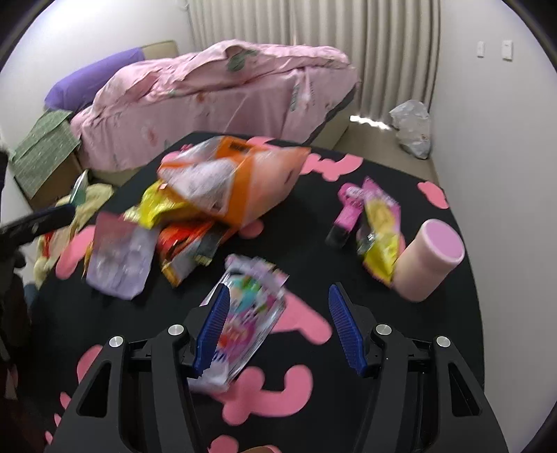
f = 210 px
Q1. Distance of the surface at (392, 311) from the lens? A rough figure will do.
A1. 0.17 m.

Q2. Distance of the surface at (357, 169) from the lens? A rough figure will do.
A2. 0.33 m.

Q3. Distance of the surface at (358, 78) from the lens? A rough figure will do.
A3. 1.27 m.

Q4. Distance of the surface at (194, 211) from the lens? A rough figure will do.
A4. 0.18 m.

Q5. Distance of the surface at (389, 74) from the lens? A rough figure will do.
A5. 1.36 m.

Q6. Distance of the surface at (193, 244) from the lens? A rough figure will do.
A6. 0.17 m.

